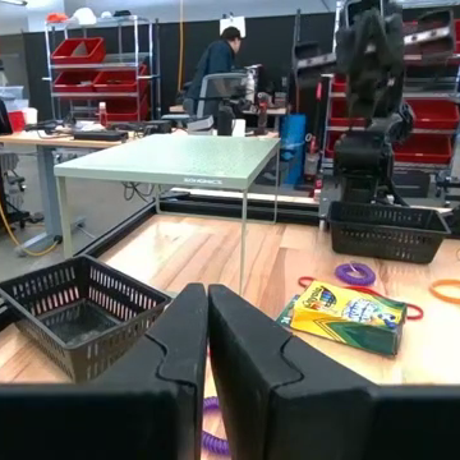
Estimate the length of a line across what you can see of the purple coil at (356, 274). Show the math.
Actual size ≈ 5.0 cm
Edge pixels: (335, 274), (375, 274)
Apparent size = 375 − 335 = 40 px
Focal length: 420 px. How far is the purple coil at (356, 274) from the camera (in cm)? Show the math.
Distance from the camera = focal length × actual size ÷ apparent size = 420 × 5.0 ÷ 40 = 52.5 cm
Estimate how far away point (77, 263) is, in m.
0.479
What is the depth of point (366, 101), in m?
0.585
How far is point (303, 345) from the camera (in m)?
0.070
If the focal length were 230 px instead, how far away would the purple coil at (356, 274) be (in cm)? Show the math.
Distance from the camera = focal length × actual size ÷ apparent size = 230 × 5.0 ÷ 40 = 28.8 cm
